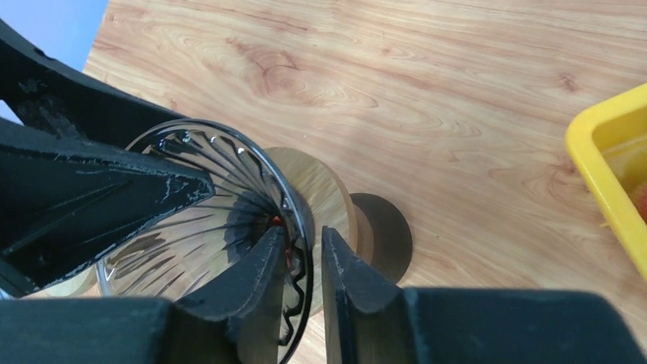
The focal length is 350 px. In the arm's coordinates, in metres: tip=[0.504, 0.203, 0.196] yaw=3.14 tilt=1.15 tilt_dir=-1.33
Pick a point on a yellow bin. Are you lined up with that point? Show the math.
Yellow bin: pixel (610, 129)
Where the gripper would land if lowered vertically: (392, 250)
Error right in the image ~ 0.142 m
Error up in the image ~ 0.062 m
Image right, in the arm's axes = (cos(yaw), sin(yaw)) = (cos(3.14), sin(3.14)) = (-1.000, 0.002)
Image up, in the arm's axes = (-sin(yaw), cos(yaw)) = (-0.002, -1.000)
Move = error right * image right + error up * image up = 0.142 * (-1.000, 0.002) + 0.062 * (-0.002, -1.000) = (-0.142, -0.062) m
Target = tip + move = (0.504, 0.203) + (-0.142, -0.062) = (0.362, 0.141) m
Distance to move = sqrt((-0.142)**2 + (-0.062)**2) = 0.155 m
Lined up (within 0.02 m)? 0.155 >= 0.02, so no
